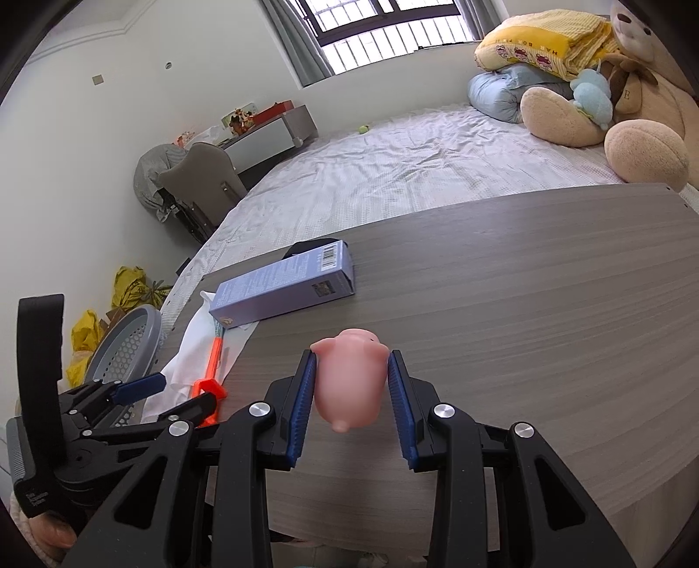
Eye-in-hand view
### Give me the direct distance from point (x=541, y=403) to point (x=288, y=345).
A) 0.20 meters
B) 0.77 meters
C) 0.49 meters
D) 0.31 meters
A)

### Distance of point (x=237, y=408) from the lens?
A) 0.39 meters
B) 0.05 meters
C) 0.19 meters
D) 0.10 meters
C)

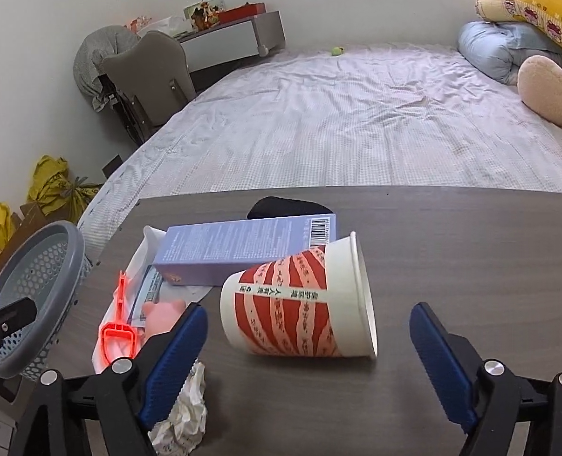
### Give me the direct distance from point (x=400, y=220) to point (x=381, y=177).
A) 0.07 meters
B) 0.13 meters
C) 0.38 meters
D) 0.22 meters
D)

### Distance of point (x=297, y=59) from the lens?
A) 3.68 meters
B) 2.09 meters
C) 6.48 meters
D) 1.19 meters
D)

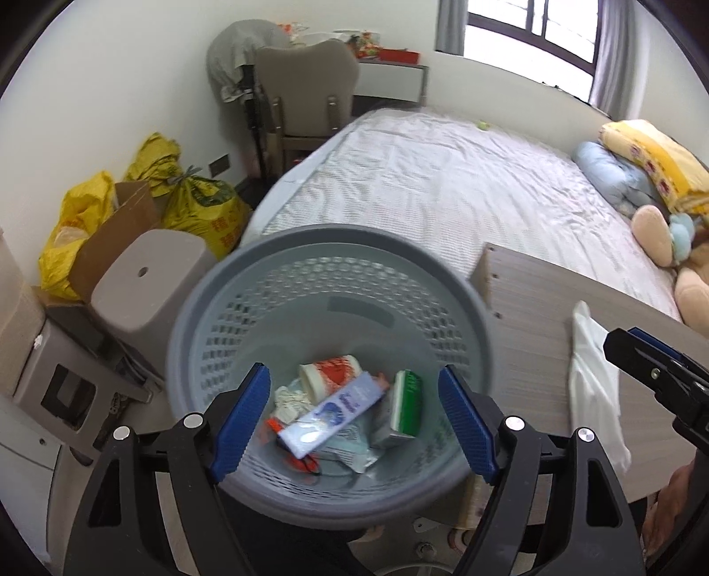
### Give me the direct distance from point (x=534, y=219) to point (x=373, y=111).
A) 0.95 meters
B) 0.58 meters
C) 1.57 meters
A)

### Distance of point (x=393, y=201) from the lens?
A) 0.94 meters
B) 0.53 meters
B)

